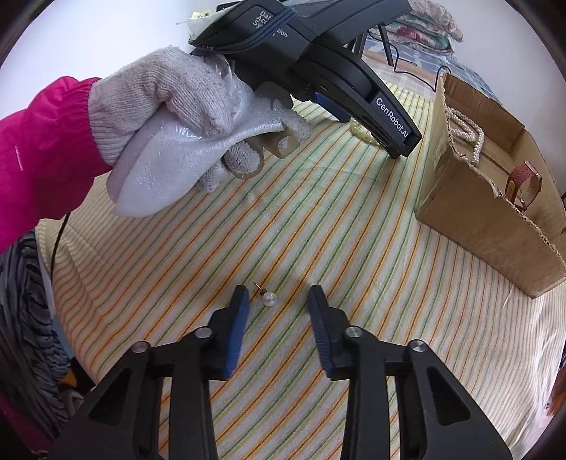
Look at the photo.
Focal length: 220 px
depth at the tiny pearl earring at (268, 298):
11.9 cm
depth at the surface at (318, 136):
18.2 cm
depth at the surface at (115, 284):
12.8 cm
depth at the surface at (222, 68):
7.6 cm
